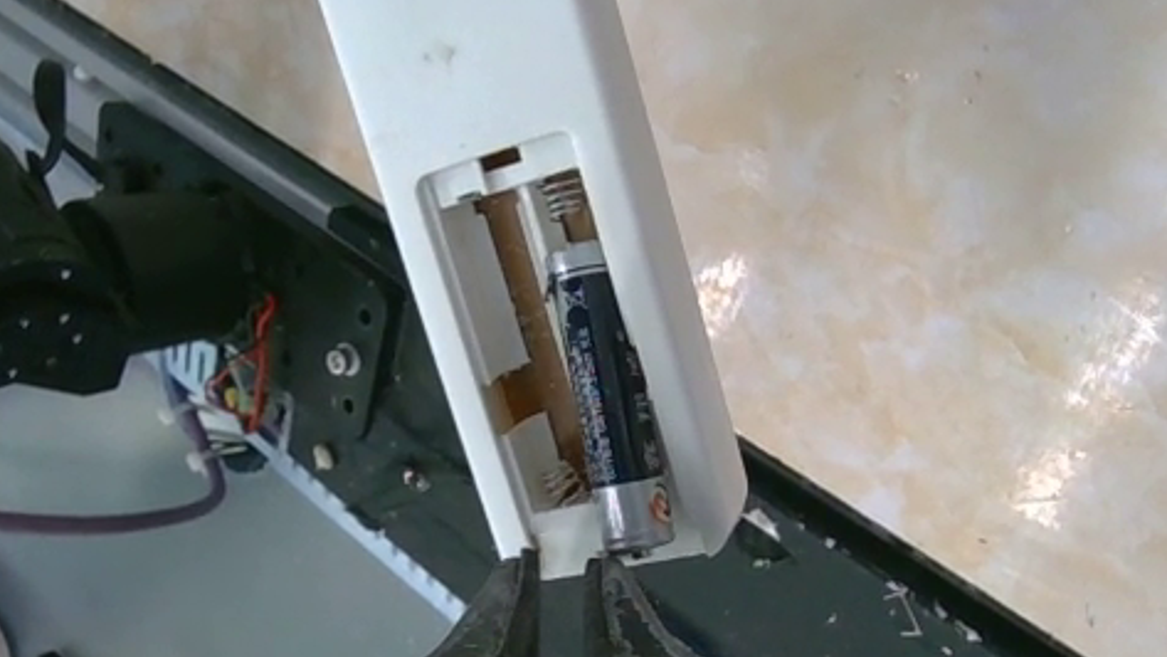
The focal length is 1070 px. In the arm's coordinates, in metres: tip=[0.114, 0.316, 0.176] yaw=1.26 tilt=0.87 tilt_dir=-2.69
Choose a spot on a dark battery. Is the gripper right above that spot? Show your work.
Dark battery: at (622, 443)
Going straight down, the gripper lands at: (585, 562)
Error right in the picture ≈ 0.006 m
Error up in the picture ≈ 0.019 m
Picture right, in the arm's axes = (cos(yaw), sin(yaw)) = (cos(1.26), sin(1.26)) = (0.306, 0.952)
Picture up, in the arm's axes = (-sin(yaw), cos(yaw)) = (-0.952, 0.306)
Move = error right × picture right + error up × picture up = 0.006 × (0.306, 0.952) + 0.019 × (-0.952, 0.306) = (-0.016, 0.012) m
New position = tip + move = (0.114, 0.316) + (-0.016, 0.012) = (0.098, 0.328) m
Length of the move = √((-0.016)² + 0.012²) = 0.02000 m
Lined up (within 0.02 m)? 0.02000 ≥ 0.02, so no
